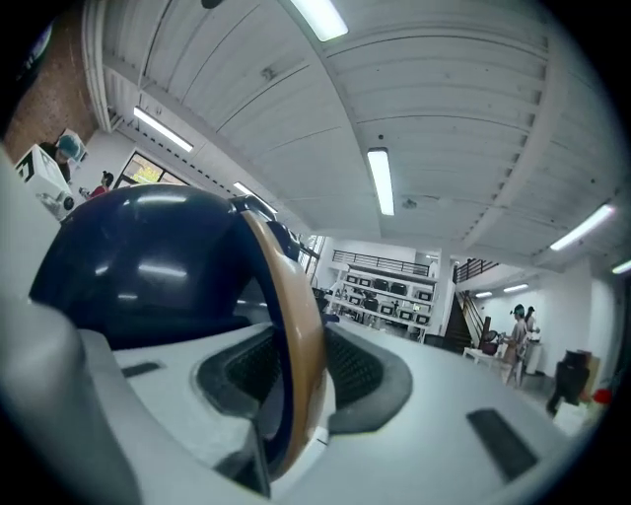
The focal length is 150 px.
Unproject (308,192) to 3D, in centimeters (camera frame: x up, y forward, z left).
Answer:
(113.6, 279.2, 3.1)

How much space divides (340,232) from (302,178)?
1940 millimetres

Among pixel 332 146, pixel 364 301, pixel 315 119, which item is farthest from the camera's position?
pixel 364 301

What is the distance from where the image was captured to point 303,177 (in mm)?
2383

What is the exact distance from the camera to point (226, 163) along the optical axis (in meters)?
2.411

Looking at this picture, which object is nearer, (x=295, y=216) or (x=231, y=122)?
(x=231, y=122)

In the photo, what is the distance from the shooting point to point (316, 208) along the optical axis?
3.263 m

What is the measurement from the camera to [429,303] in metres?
2.158

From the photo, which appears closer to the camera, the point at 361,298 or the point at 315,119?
the point at 315,119

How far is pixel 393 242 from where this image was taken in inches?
125.42

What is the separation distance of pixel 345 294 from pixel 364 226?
159.6 cm

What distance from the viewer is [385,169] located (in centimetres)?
134.5

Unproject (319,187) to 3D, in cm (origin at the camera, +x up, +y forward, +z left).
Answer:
(112.7, 253.4, -18.2)

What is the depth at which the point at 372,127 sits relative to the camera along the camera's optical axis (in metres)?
1.246

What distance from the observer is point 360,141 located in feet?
4.610

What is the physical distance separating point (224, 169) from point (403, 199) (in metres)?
3.482

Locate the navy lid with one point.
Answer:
(148, 266)

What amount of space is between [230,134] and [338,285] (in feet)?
10.949
